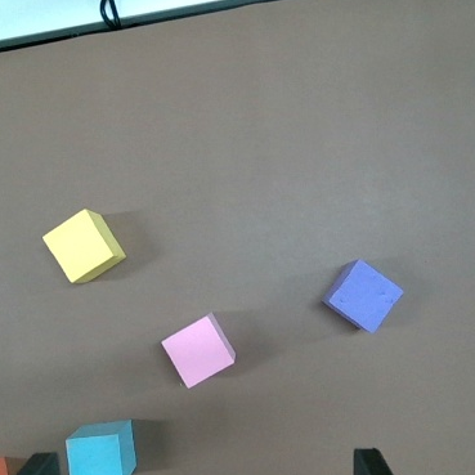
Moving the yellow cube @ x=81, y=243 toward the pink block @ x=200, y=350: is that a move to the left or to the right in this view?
right
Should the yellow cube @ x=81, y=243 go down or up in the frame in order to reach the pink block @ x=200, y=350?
down
